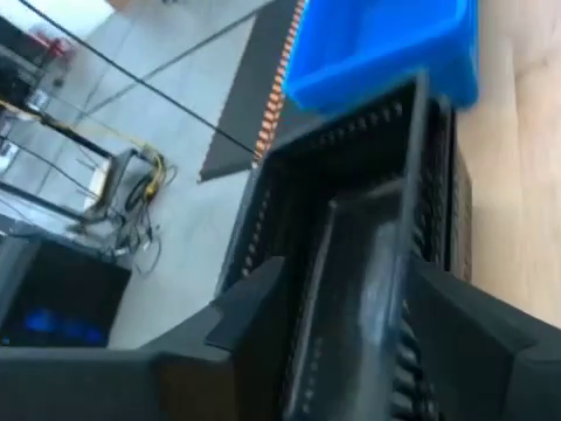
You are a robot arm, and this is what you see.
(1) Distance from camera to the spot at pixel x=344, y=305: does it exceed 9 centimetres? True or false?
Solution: True
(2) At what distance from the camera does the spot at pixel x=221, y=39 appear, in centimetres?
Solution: 302.5 centimetres
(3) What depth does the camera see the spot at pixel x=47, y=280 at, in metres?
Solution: 1.908 metres
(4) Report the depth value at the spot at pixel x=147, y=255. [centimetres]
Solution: 220.8 centimetres
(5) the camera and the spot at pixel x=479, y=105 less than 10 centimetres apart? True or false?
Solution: False
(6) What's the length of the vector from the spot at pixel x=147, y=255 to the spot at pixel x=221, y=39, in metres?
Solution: 1.820 metres
